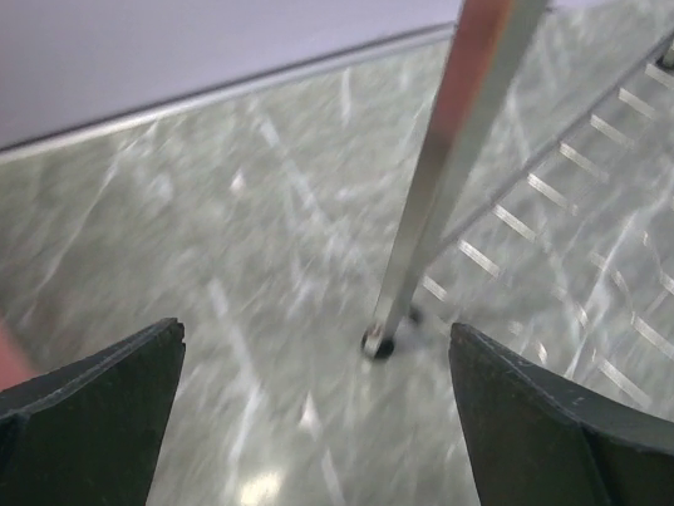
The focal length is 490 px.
Question: Taking depth into account, what's the distance between the spot at pixel x=579, y=340 and the spot at pixel x=139, y=263 (inches)? No need to be exact. Spell it out.
Answer: Thirteen inches.

Question: The spot at pixel x=153, y=425 — depth (inches)? No need to be exact. Spell it out.
Answer: Five inches.

Question: distance from camera to the spot at pixel x=402, y=134 (inches)? No need to be exact. Spell it out.
Answer: Seventeen inches.

Question: Say the depth of the spot at pixel x=579, y=340. Answer in inches. No need to be exact. Spell it out.
Answer: Fourteen inches.

Question: Along the viewing direction, how far away is the spot at pixel x=139, y=263 (inches)? No need to be exact. Spell it out.
Answer: Fifteen inches.

